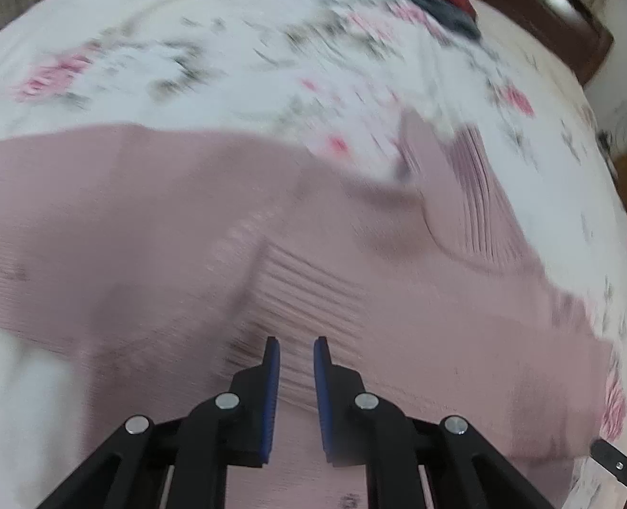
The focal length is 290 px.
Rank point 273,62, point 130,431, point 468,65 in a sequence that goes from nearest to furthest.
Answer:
point 130,431, point 273,62, point 468,65

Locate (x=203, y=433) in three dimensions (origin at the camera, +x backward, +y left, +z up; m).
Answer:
(-0.060, 0.027, -0.045)

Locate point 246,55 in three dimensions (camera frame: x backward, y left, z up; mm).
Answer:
(-241, 63, 204)

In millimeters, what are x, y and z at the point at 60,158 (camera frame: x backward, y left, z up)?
(-138, 173, 72)

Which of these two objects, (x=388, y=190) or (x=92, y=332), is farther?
(x=388, y=190)

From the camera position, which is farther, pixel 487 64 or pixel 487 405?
pixel 487 64

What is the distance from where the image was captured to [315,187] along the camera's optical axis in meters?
0.20

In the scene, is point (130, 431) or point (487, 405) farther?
point (487, 405)

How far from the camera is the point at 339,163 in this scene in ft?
0.70

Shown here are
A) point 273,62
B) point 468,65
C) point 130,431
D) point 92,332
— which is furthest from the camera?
point 468,65

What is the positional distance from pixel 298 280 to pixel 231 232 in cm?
5.0

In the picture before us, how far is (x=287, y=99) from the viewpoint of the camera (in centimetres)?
22.7

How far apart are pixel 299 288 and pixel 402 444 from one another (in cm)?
12.0

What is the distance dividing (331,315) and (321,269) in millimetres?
29

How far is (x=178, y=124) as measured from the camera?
18.5 centimetres

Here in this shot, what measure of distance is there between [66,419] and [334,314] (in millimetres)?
171

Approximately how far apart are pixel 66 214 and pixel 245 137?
0.433 feet

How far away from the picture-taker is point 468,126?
0.840 ft

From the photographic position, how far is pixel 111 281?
0.437ft

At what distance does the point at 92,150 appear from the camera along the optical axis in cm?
14.7

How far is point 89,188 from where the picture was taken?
0.14 m

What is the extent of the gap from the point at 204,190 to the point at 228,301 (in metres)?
0.07

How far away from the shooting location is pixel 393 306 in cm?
18.6
